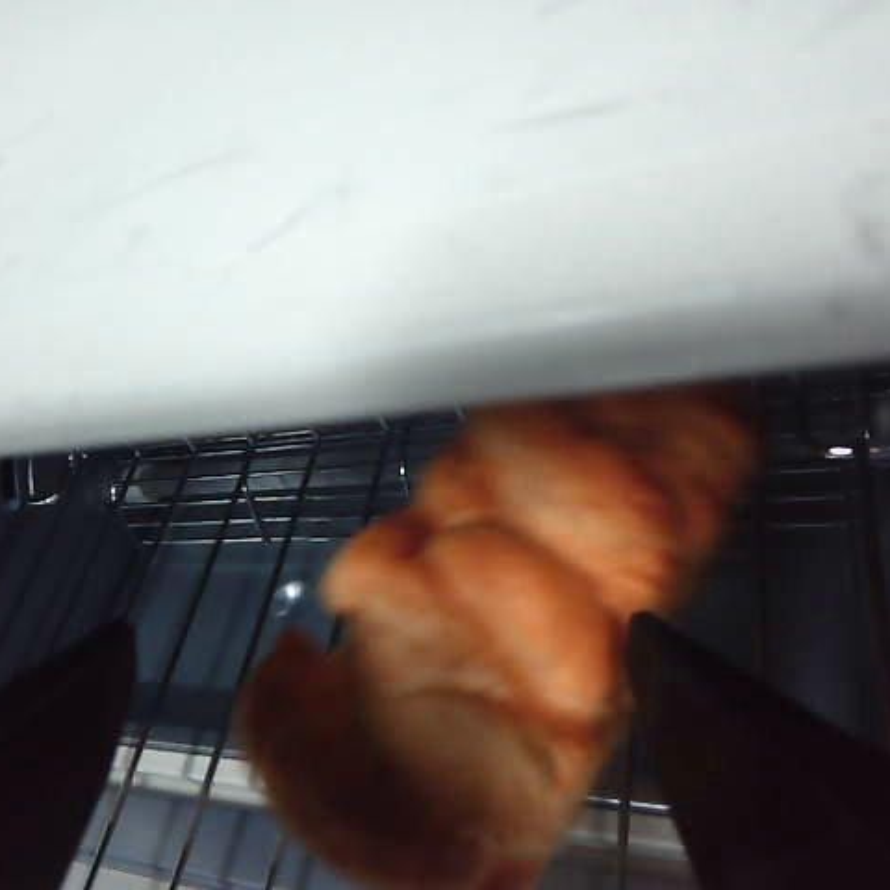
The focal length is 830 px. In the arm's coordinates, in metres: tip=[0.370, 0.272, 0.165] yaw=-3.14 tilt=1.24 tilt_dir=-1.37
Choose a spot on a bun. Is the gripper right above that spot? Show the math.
Bun: at (514, 629)
Going straight down, the gripper lands at: (426, 683)
Gap right in the image ≈ 0.015 m
Gap up in the image ≈ 0.005 m
Image right, in the arm's axes = (cos(yaw), sin(yaw)) = (cos(-3.14), sin(-3.14)) = (-1.000, -0.002)
Image up, in the arm's axes = (-sin(yaw), cos(yaw)) = (0.002, -1.000)
Move = gap right · image right + gap up · image up = 0.015 · (-1.000, -0.002) + 0.005 · (0.002, -1.000) = (-0.015, -0.005) m
Target = tip + move = (0.370, 0.272) + (-0.015, -0.005) = (0.355, 0.267) m
Length of the move = √((-0.015)² + (-0.005)²) = 0.016 m
Lined up (within 0.02 m)? 0.016 < 0.02, so yes
